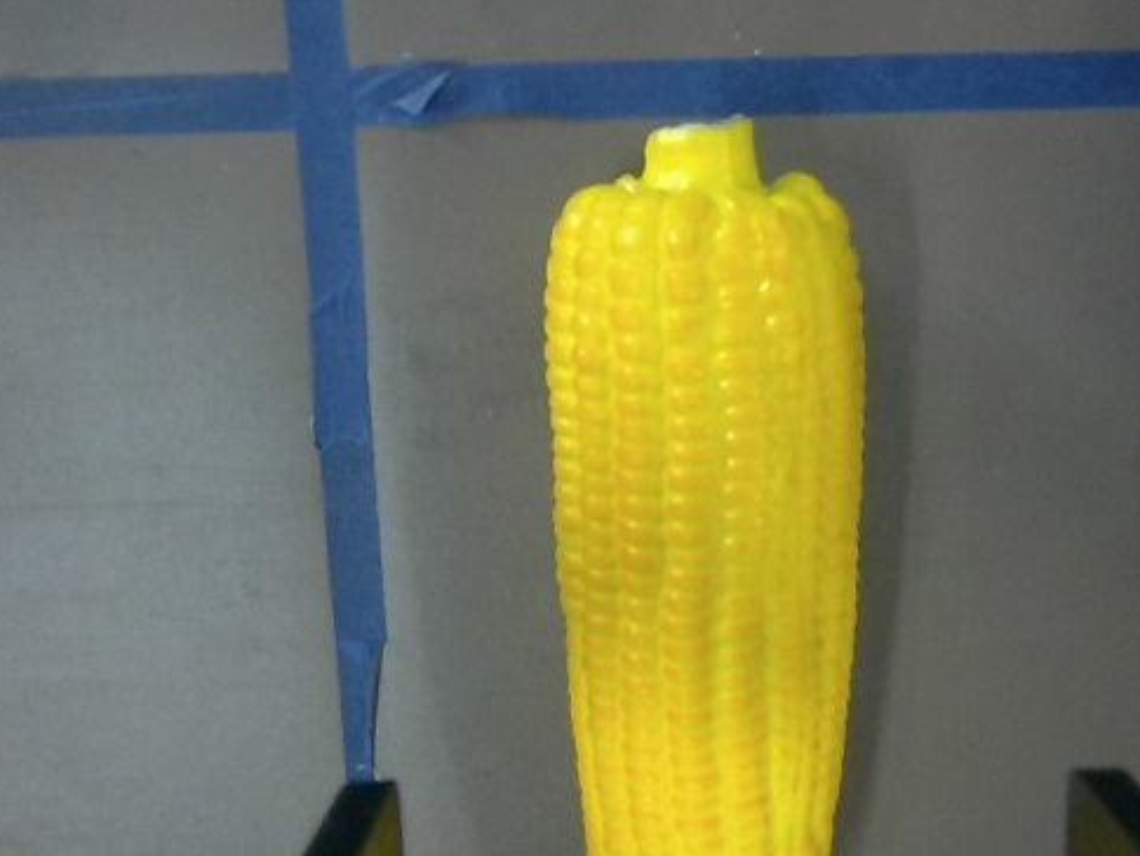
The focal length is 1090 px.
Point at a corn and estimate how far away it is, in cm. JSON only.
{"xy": [706, 356], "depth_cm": 16.2}
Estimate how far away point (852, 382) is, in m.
0.173
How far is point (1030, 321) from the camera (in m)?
0.207
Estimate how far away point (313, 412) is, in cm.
20.4
